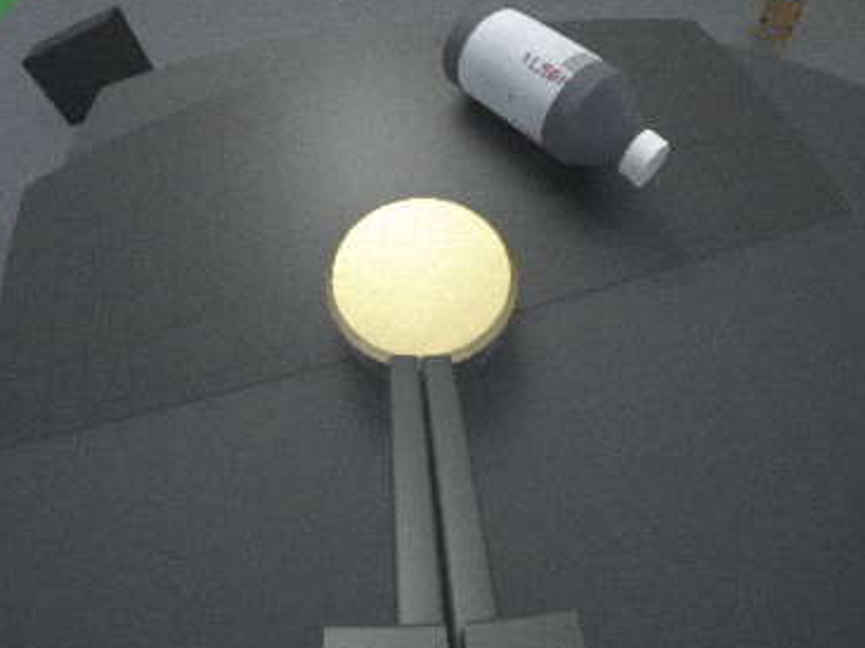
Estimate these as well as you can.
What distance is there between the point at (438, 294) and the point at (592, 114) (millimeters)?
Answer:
125
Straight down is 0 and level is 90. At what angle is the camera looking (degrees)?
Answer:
22
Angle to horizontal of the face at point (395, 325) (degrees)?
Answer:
0
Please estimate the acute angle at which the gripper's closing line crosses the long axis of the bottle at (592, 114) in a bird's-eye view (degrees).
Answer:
54
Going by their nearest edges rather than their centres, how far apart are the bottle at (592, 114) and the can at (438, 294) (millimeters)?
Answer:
66
